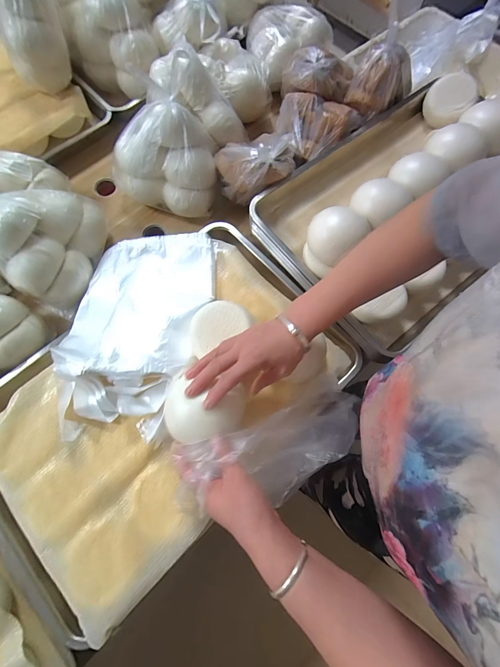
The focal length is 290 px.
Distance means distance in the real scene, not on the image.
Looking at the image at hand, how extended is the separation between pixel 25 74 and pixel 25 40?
0.07m

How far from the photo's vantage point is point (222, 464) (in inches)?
12.68

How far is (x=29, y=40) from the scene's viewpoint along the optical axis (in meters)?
0.59

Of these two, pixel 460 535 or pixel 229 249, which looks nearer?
pixel 460 535

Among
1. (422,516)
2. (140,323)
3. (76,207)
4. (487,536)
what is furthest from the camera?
(76,207)

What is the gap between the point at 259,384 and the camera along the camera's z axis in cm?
38.3

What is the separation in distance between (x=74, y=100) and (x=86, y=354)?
63.8 centimetres

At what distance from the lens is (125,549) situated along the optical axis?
1.306 ft

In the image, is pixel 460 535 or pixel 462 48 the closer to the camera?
pixel 460 535

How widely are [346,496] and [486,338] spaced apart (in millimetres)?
456

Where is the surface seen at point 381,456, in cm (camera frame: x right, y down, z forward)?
(11.4, 10.7, 25.5)

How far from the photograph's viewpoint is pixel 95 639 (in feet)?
1.26

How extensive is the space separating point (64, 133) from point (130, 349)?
23.67 inches

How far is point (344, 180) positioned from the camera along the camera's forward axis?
63.3 cm

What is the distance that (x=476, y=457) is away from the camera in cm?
18.2

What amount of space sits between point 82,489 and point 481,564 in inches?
18.03

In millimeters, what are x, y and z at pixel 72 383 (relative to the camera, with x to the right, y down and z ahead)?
(-263, 74, 433)

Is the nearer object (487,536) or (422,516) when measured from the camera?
(487,536)

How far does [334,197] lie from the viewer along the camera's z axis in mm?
612

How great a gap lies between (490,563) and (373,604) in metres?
0.16

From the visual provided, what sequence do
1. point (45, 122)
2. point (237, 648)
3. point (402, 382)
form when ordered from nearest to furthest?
point (402, 382), point (45, 122), point (237, 648)

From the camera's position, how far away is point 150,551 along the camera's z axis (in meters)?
0.40

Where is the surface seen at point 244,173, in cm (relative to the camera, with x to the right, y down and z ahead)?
(-1.0, -29.9, 54.9)
